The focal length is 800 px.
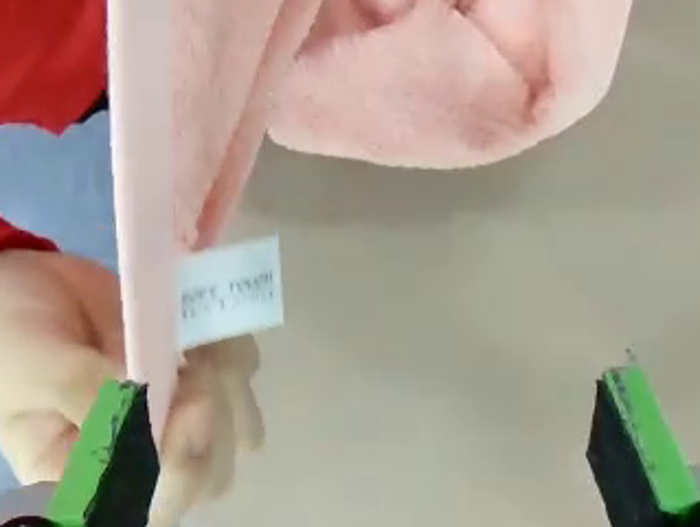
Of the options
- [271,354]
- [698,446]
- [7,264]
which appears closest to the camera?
[7,264]

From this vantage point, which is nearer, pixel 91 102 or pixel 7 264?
pixel 7 264

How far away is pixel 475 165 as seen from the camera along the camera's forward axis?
0.521 meters

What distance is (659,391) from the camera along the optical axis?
0.570 metres

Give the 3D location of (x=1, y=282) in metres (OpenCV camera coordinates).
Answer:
(-0.131, 0.009, 0.281)

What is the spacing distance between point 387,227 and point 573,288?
0.150 m

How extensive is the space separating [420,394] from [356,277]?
0.111 meters

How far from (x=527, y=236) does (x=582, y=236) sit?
4.1 centimetres

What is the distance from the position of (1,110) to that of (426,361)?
416 mm

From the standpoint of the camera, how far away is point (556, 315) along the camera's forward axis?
0.584 m

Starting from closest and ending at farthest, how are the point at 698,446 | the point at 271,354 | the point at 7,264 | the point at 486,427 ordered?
the point at 7,264, the point at 698,446, the point at 486,427, the point at 271,354

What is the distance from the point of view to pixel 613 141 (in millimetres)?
526

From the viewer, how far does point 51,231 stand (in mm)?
1962

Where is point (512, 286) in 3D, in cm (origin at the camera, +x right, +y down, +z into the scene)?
(12.1, 1.8, 59.0)

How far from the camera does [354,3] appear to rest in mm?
502

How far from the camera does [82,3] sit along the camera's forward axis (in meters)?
0.616

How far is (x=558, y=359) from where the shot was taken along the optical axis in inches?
23.37

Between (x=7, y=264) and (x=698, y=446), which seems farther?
(x=698, y=446)

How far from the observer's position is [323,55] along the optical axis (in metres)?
0.516

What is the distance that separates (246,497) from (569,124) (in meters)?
0.478

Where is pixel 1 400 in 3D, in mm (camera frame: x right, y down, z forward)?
(-125, 52, 267)

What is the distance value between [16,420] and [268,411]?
1.523 feet

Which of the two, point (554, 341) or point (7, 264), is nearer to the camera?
point (7, 264)
